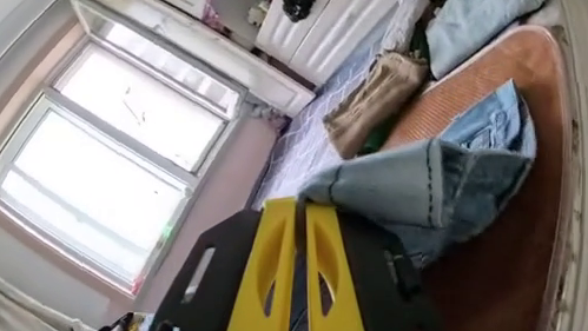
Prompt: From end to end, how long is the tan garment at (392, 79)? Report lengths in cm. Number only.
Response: 35.7

